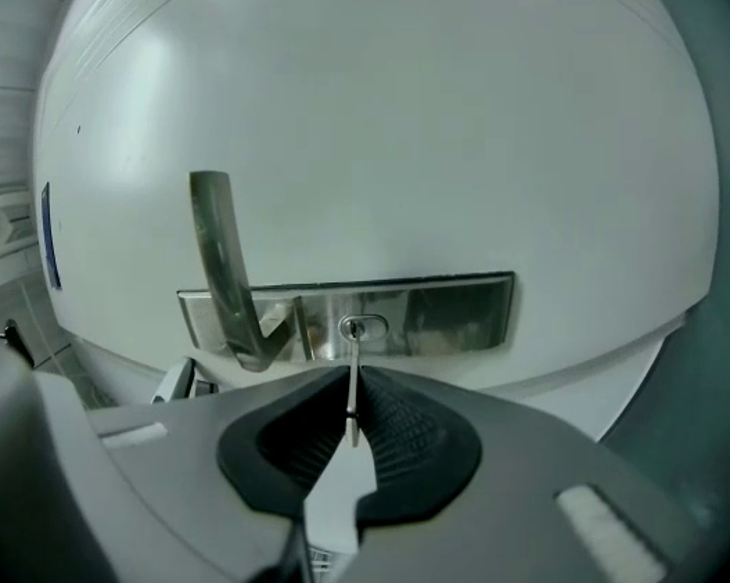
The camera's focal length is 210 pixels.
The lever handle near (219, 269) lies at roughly 0.109 metres from the camera.
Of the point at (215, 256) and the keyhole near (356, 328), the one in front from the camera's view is the point at (215, 256).
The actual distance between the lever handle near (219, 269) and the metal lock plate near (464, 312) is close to 0.186 metres.
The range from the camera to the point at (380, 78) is 0.111 metres.
